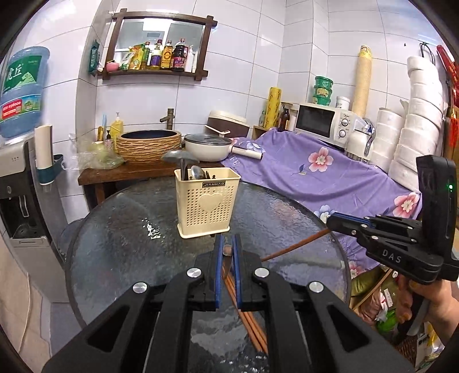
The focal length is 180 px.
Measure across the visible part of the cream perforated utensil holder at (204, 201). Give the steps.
True size ≈ 13.9 cm
Opposite edges: (177, 204), (234, 201)
Size in the image = √((234 - 177)² + (204 - 201)²) = 57 px
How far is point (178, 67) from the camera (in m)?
0.888
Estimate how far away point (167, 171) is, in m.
0.840
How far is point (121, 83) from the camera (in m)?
0.849
